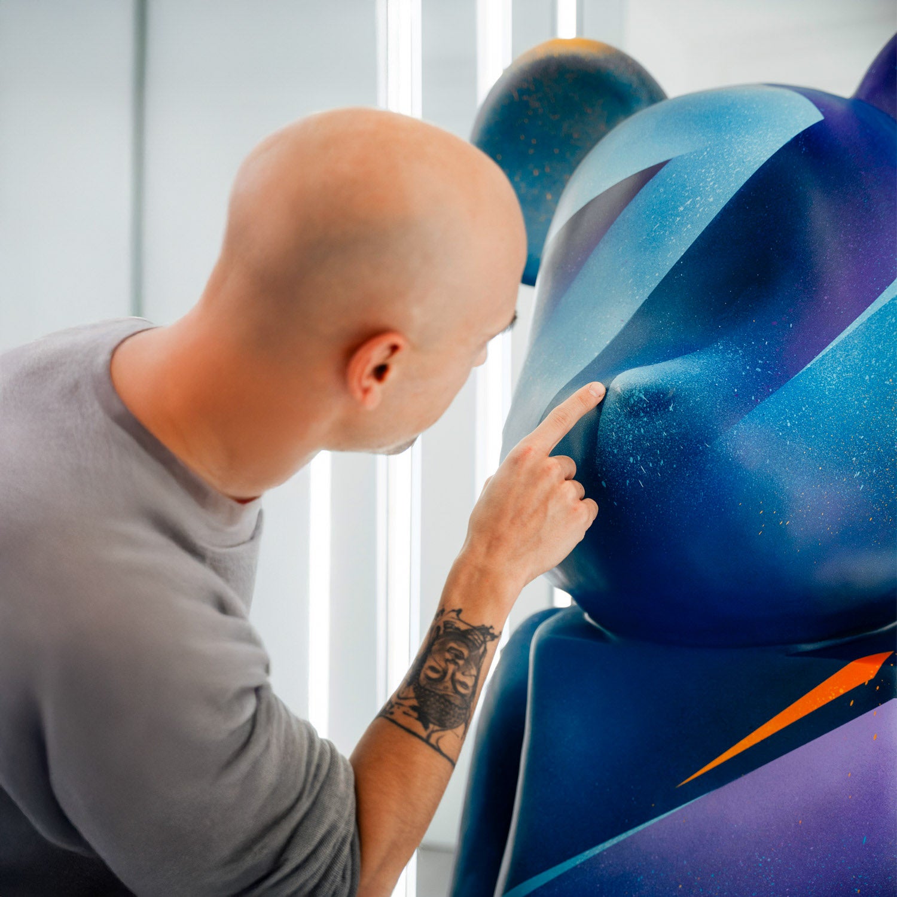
### Please estimate how far the sculpture ear at (555, 122) lies from the surface at (209, 508). [mm] Tell me briefly.
About 437 millimeters, straight-line.

### The surface at (182, 478) vs the sculpture ear at (555, 122): is the first one farther from the camera? Reply YES or NO.
NO

### how far away is the surface at (113, 689) from the camera in this shot
[mm] Tell me briefly.
I'd say 680 millimeters.

### What's the camera's distance to the surface at (209, 508) (mm)? Tell me briefly.
It's roughly 773 millimeters from the lens.

### From this vantage point, how far off is the surface at (161, 684) (mm)? Tell me briefly.
That's 682 millimeters.

### Next, the distance between the surface at (182, 478) and the surface at (113, 689). [mm] Tell me briefly.
About 139 millimeters, straight-line.

